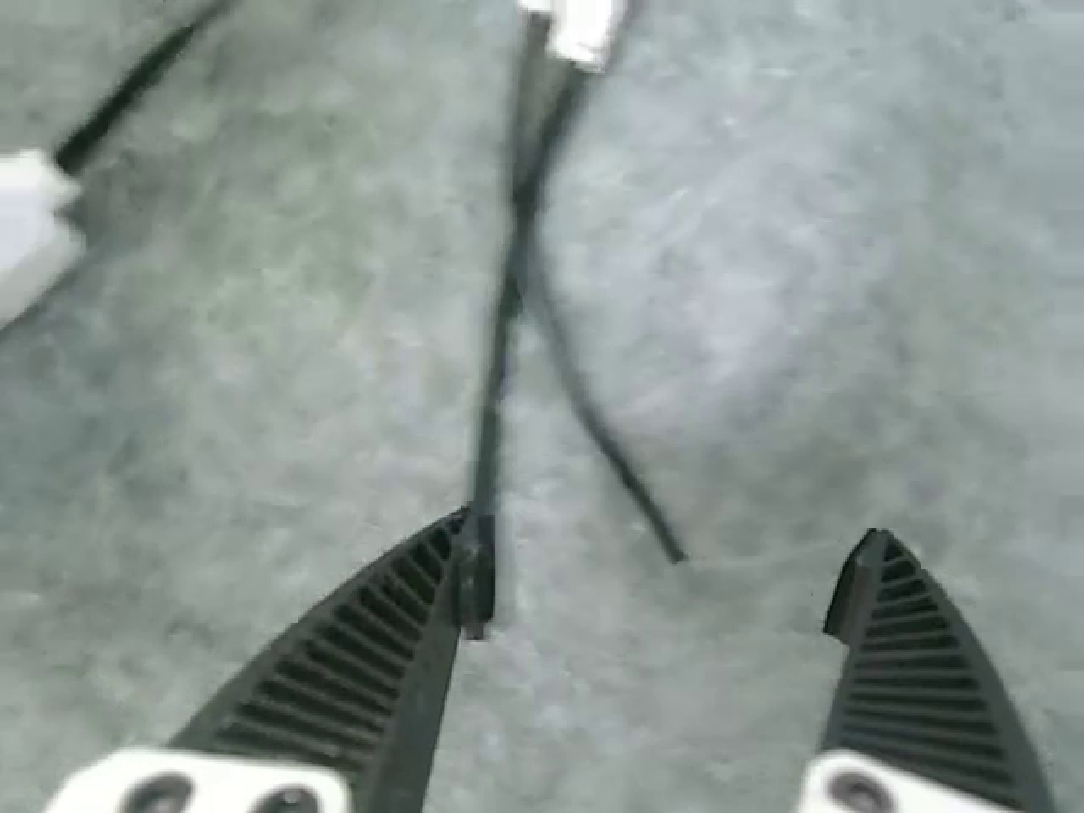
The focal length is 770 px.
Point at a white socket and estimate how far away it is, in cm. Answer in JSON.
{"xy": [26, 237], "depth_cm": 16.3}
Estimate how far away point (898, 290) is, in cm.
18.4
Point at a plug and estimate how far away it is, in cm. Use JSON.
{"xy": [576, 26], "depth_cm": 17.6}
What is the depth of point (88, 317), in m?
0.172
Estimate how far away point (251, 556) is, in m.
0.173
